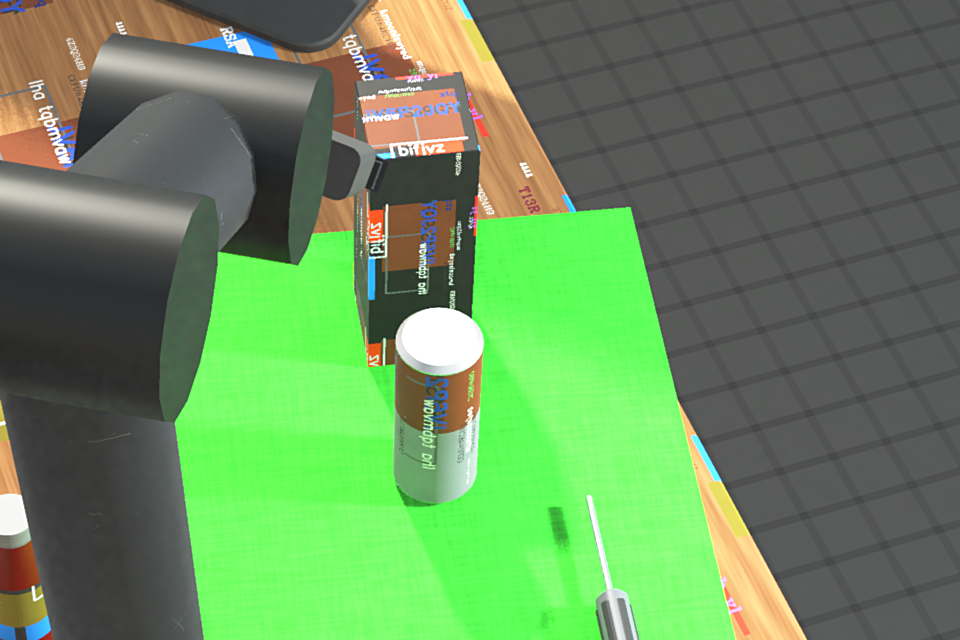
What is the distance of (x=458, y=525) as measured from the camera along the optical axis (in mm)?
1935

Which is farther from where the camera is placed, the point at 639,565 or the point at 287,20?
the point at 287,20

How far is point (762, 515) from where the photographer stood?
119.70 inches

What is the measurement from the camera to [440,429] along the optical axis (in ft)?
6.19

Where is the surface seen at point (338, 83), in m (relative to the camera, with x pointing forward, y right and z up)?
(2.192, -0.100, 0.168)

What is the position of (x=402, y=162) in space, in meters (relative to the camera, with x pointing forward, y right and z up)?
(1.877, -0.047, 0.096)

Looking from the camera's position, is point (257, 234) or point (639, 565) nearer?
point (257, 234)

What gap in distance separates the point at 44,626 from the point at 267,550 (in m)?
0.15

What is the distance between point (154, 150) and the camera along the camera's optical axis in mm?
1333

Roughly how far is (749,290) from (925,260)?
19.6 centimetres

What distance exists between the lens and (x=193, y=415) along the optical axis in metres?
1.99

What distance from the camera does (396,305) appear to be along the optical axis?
1975mm

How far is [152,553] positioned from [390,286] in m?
0.59

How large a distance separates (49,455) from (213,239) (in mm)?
118

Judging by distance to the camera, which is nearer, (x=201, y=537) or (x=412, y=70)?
(x=201, y=537)

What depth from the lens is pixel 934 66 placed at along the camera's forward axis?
346.7cm

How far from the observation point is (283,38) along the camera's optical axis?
7.239 feet
